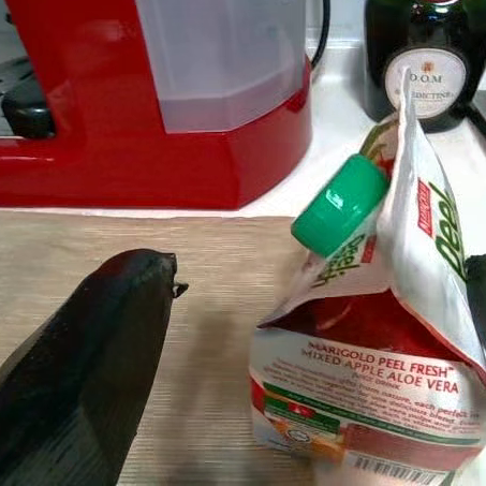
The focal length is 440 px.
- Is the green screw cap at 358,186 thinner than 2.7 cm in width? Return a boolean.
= True
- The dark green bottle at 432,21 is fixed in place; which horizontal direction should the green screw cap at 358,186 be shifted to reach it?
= right
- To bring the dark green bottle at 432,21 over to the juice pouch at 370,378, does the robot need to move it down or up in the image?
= down
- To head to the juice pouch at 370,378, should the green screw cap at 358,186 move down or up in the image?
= down
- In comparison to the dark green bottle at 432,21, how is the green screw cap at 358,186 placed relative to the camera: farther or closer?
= closer
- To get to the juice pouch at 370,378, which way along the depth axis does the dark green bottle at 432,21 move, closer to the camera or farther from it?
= closer
